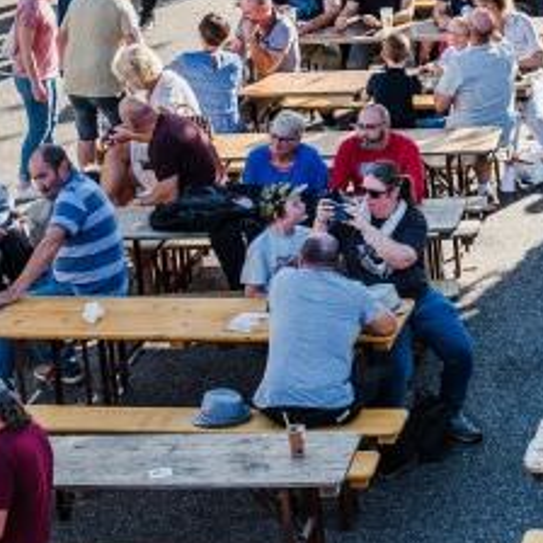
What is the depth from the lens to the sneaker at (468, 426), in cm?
969.5
